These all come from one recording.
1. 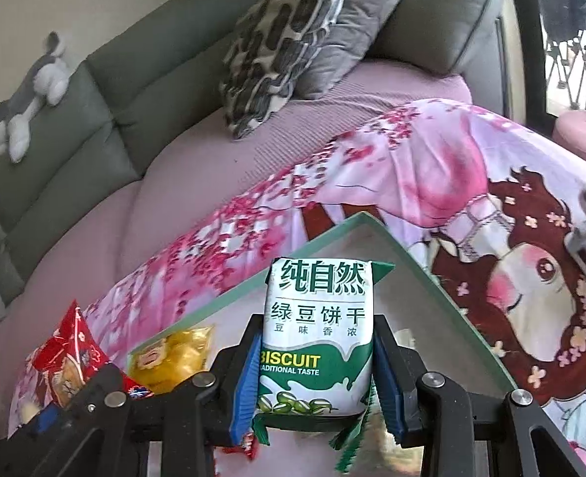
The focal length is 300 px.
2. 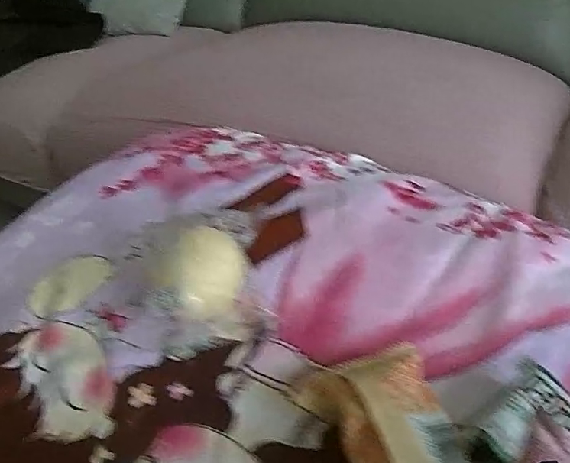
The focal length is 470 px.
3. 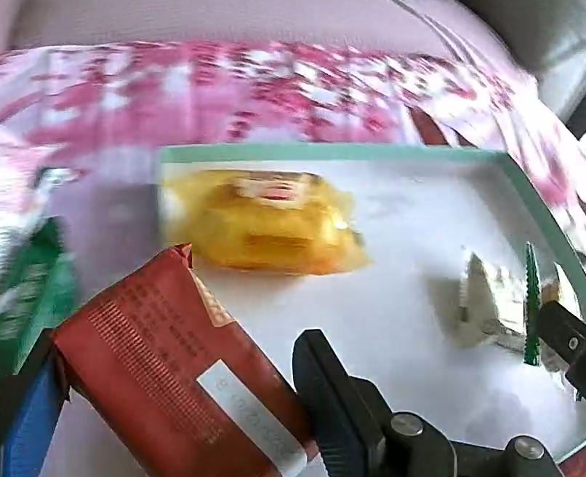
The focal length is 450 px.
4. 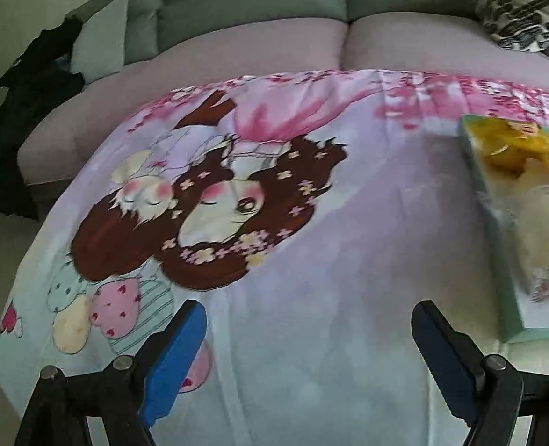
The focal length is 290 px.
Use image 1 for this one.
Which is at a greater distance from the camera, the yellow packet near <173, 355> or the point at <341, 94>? point at <341, 94>
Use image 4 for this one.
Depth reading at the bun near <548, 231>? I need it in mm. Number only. 112
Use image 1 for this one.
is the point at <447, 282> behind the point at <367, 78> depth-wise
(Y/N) N.
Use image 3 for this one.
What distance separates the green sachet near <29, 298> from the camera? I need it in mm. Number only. 164
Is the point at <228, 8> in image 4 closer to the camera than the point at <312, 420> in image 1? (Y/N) N.
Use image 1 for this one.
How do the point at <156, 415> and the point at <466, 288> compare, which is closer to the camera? point at <156, 415>
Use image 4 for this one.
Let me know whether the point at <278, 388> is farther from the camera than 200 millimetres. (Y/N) N.
